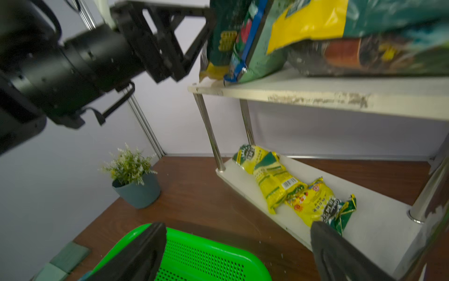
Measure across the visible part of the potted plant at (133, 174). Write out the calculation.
True span ≈ 20.6 cm
Edges: (115, 158), (158, 196)
Span in pixels = √((158 − 115)² + (196 − 158)²) = 57 px
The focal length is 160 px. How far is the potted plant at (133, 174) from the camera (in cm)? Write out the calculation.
Depth = focal length × true span / span in pixels = 160 × 20.6 / 57 = 57.8 cm
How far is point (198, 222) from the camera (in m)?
0.497
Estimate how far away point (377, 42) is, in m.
0.125
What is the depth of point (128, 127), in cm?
83.1
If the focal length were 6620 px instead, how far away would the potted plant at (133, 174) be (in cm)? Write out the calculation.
Depth = focal length × true span / span in pixels = 6620 × 20.6 / 57 = 2392.5 cm
